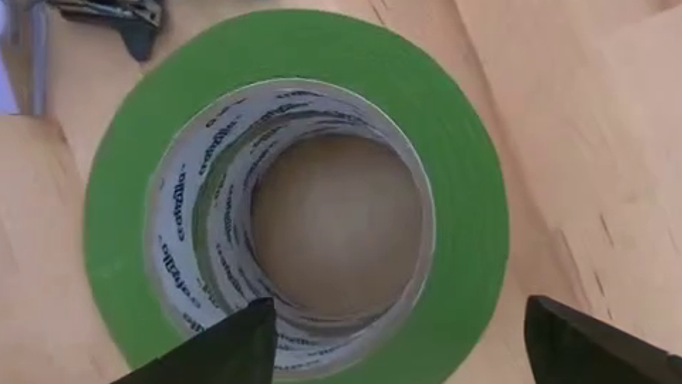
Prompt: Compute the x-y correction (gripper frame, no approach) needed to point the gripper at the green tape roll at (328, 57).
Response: left by 2.0 centimeters, up by 5.7 centimeters

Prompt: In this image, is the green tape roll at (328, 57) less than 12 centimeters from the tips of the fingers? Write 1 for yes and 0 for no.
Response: 1

